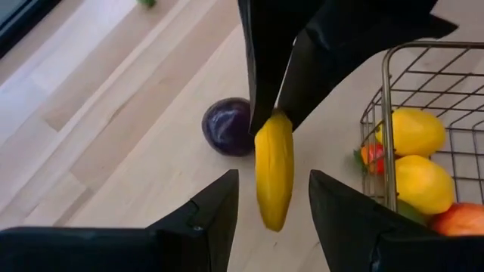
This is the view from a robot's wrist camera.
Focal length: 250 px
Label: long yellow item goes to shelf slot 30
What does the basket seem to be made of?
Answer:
Metal wire
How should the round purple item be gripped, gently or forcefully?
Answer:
Gently
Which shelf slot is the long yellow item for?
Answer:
Slot 30
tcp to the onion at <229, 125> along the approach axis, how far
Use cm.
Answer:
14.1
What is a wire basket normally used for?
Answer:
It is used for holding and carrying things such as fruit and vegetables.
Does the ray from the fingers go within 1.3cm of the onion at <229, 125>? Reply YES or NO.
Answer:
NO
